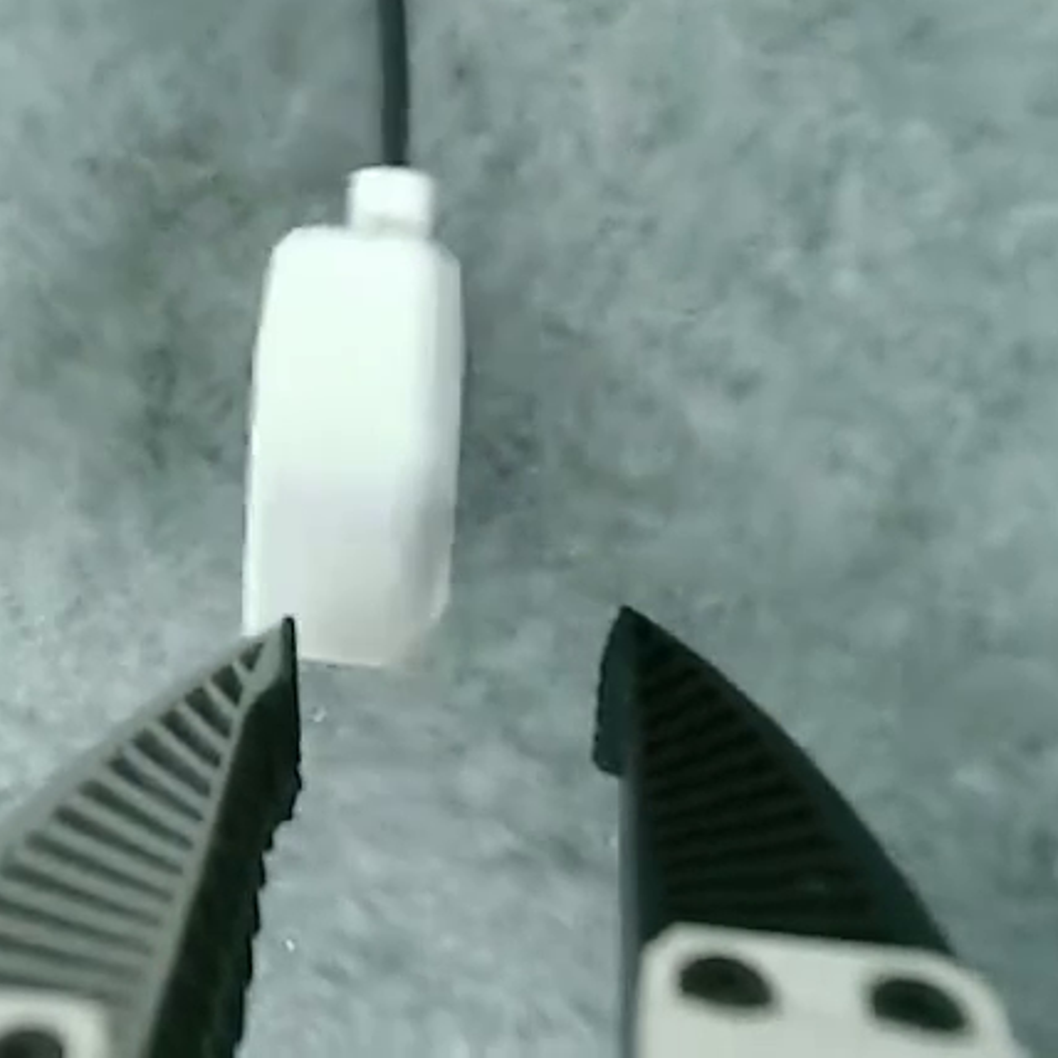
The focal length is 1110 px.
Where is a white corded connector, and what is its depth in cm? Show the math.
Position in the image: (354, 451)
Edges: (271, 262), (461, 274)
Apparent span = sqrt((461 - 271)^2 + (274 - 262)^2) = 190 px
True span: about 2.5 cm
Distance = focal length * true span / apparent span = 1110 * 2.5 / 190 = 14.6 cm
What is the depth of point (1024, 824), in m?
0.146
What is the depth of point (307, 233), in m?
0.144
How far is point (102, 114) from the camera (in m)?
0.154
